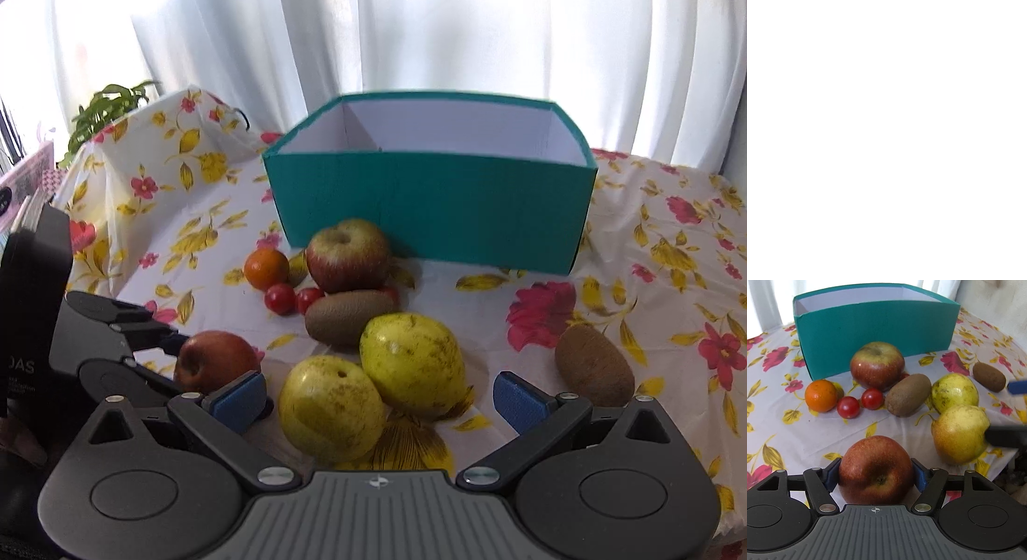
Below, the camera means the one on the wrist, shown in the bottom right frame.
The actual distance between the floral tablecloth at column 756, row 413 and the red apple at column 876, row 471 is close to twenty-one centimetres.
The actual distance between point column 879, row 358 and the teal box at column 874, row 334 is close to six centimetres.
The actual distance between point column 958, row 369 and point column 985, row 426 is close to eighteen centimetres.
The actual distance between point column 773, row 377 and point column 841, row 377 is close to thirteen centimetres.
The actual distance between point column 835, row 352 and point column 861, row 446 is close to fifteen centimetres.
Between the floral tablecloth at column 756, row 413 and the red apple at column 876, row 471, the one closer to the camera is the red apple.
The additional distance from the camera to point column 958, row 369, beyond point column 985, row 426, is fifteen centimetres.
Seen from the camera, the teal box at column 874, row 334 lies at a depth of twenty-one centimetres.
